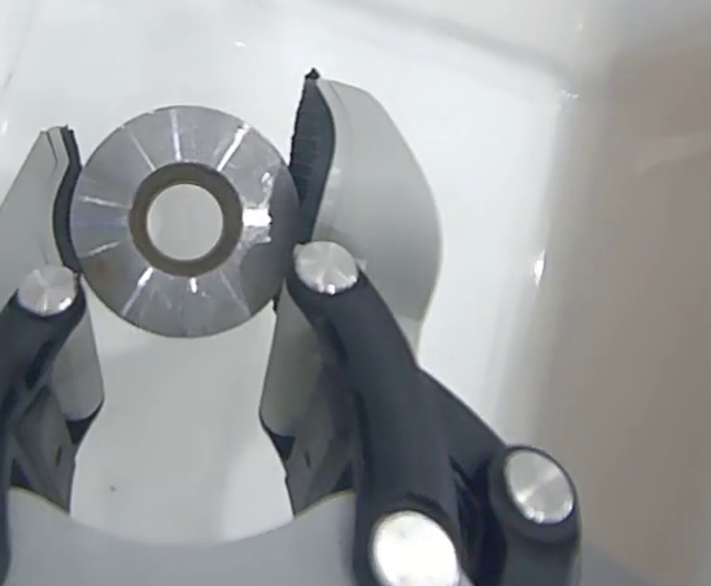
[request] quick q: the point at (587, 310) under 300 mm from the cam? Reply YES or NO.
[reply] YES
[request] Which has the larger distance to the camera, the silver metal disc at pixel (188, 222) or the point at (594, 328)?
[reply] the point at (594, 328)
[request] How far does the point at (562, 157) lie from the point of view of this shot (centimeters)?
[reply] 20.1 cm
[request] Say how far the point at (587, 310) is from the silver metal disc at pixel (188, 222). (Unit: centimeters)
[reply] 12.8 cm
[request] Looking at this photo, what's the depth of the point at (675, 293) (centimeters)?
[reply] 16.7 cm
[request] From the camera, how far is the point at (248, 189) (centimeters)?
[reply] 10.8 cm
